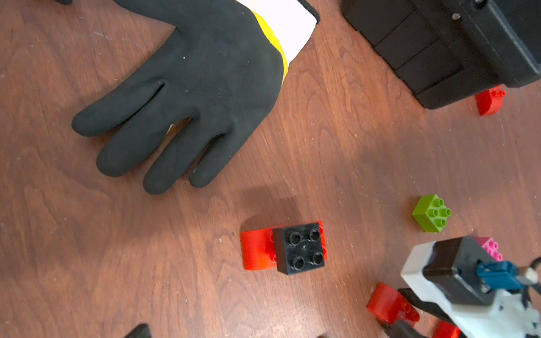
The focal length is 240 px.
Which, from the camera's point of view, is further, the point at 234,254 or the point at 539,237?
the point at 539,237

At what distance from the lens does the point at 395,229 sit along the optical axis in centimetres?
28.5

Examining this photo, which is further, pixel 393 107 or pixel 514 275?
pixel 393 107

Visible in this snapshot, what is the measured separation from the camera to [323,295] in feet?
0.773

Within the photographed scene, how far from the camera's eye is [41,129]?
17.8 centimetres

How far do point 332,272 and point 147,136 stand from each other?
20.7 cm

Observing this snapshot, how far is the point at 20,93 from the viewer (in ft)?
0.584

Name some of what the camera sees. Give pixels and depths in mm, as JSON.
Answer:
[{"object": "black brick", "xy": [301, 248], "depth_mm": 174}]

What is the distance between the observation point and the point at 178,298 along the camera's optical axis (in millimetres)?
187

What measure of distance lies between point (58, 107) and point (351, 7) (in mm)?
306

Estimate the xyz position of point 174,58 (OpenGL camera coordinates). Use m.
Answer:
(-0.078, 0.084, -0.209)

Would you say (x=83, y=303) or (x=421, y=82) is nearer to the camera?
(x=83, y=303)

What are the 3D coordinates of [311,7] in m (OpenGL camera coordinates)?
(0.044, 0.160, -0.275)

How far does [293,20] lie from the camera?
0.265 meters

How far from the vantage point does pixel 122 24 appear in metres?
0.214

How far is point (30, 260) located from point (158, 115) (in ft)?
0.411

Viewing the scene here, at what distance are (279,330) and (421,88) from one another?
32.4cm

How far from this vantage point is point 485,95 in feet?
1.277
